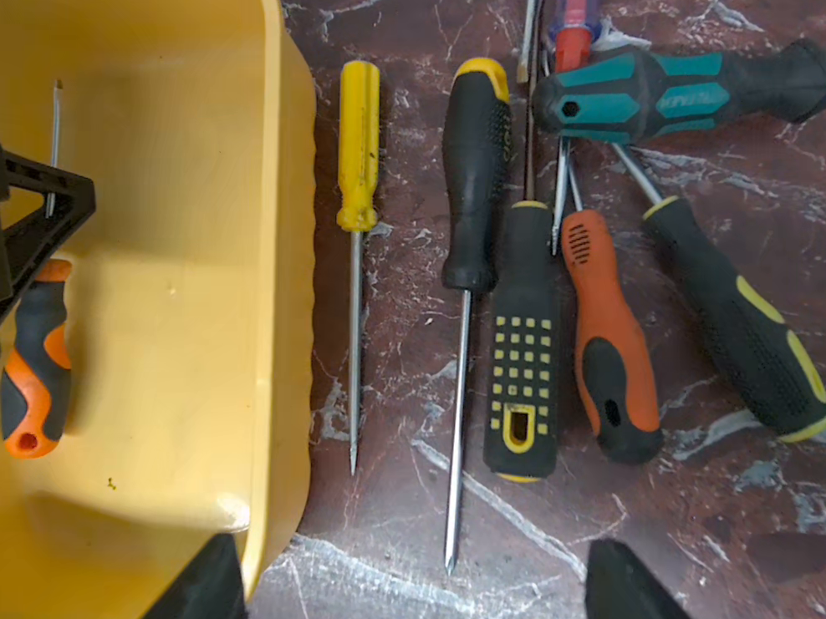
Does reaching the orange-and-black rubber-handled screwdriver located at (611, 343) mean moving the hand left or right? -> Right.
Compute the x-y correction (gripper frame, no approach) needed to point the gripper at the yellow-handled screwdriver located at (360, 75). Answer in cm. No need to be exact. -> Left by 2 centimeters; up by 4 centimeters.
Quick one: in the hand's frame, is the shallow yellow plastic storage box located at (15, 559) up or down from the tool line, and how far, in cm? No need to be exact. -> Down by 12 centimeters.
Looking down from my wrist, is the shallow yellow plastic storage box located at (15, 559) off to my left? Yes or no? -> Yes.
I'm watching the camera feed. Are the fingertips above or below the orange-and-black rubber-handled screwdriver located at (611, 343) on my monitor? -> Below.
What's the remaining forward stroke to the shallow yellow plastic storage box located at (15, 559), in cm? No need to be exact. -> 9 centimeters.
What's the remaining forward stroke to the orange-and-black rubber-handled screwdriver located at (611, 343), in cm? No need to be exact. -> 10 centimeters.
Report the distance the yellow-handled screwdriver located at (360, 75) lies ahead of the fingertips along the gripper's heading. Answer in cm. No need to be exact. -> 18 centimeters.
